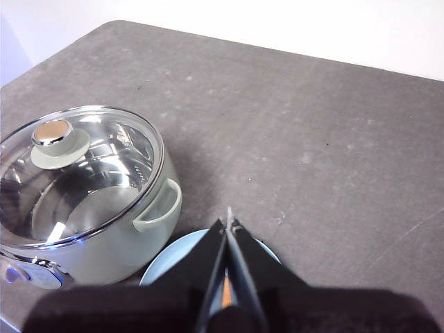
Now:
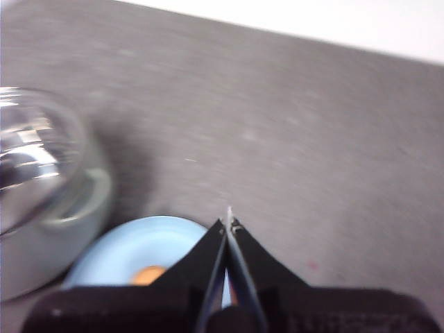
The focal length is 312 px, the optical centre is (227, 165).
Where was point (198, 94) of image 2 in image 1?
[256, 117]
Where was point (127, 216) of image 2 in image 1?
[191, 227]
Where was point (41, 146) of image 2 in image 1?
[123, 158]
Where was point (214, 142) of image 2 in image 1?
[272, 163]
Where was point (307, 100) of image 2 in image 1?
[364, 127]
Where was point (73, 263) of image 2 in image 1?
[142, 266]
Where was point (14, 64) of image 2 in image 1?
[93, 86]
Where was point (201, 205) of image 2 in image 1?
[259, 222]
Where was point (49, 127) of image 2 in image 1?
[129, 142]
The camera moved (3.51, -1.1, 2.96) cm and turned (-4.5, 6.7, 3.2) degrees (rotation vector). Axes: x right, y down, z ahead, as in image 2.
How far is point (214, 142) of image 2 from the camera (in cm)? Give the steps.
Same point in image 1: (272, 163)
Lens distortion: small
With the camera's turn undone = (272, 163) rotated by (4.5, -6.7, -3.2) degrees = (234, 137)
Disparity in x = 234 - 214 = 20 px
Pixels from centre = 234 - 227 = 7 px
Depth = (focal length * move right - pixels from centre * move ahead) / disparity = (312 * 3.51 - 7 * 2.96) / 20 = (1095.12 - 20.72) / 20 = 1074.4 / 20 = 53.7 cm
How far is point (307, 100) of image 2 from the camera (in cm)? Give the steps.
Same point in image 1: (364, 127)
Lens distortion: small
With the camera's turn undone = (364, 127) rotated by (4.5, -6.7, -3.2) degrees = (321, 98)
Disparity in x = 321 - 307 = 14 px
Pixels from centre = 321 - 227 = 94 px
Depth = (focal length * move right - pixels from centre * move ahead) / disparity = (312 * 3.51 - 94 * 2.96) / 14 = (1095.12 - 278.24) / 14 = 816.88 / 14 = 58.3 cm
